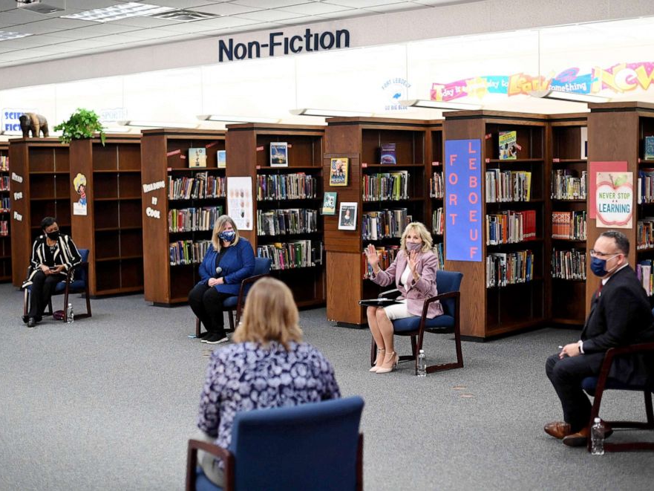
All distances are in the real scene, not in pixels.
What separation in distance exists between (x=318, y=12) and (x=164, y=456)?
23.6ft

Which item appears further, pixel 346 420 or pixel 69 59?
pixel 69 59

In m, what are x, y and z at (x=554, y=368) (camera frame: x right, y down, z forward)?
(1.38, 0.74, 5.49)

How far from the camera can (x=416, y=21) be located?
36.0ft

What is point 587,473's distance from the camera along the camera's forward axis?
4984 mm

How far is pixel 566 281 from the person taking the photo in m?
9.80

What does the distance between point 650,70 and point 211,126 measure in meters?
7.23

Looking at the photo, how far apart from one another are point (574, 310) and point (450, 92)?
3.15 m

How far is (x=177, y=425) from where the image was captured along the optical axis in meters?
6.10

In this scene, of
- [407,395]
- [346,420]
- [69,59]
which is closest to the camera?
[346,420]

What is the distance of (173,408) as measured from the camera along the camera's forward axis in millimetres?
6523

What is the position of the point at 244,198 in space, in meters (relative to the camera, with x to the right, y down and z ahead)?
(-0.95, -0.54, 10.46)

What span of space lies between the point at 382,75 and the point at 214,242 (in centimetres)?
394

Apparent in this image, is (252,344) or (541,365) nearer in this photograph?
(252,344)

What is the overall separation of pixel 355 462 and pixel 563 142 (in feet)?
22.5

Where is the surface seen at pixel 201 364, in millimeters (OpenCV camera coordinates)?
(-1115, 1056, 8042)

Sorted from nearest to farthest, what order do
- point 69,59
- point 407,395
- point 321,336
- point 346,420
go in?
point 346,420
point 407,395
point 321,336
point 69,59

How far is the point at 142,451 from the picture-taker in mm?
5535

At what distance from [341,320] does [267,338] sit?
630cm

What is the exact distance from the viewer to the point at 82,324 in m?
10.4

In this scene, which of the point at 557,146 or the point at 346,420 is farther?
the point at 557,146

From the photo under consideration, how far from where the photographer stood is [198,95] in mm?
14248

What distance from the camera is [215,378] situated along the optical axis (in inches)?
139
